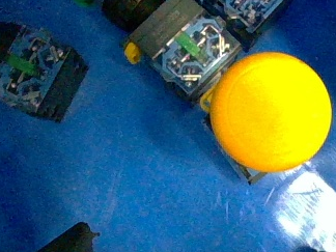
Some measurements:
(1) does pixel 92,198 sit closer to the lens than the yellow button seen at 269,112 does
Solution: no
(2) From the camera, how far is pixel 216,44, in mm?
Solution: I'd say 181 mm.
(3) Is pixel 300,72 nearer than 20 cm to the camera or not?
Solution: yes
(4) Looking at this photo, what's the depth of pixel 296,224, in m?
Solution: The depth is 0.190 m.
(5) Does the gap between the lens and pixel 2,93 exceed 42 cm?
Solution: no
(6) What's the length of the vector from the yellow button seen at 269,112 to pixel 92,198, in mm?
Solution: My estimate is 111 mm.
